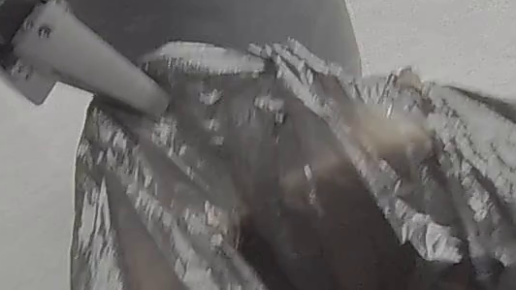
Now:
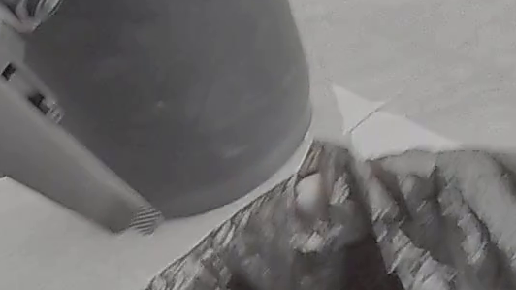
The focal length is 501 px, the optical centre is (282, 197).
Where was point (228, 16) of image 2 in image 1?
[286, 13]
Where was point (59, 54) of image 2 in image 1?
[127, 42]
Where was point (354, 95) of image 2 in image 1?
hidden
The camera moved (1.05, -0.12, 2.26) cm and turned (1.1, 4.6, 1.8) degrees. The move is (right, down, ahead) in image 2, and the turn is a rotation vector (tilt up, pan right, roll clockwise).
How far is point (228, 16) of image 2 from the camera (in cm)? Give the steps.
Match in image 1: (286, 13)
Lens distortion: too large to triangulate
Depth by eye ≈ 44.4 cm
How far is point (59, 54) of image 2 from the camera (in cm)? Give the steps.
Match in image 1: (127, 42)
Lens distortion: too large to triangulate
Depth by eye ≈ 42.0 cm
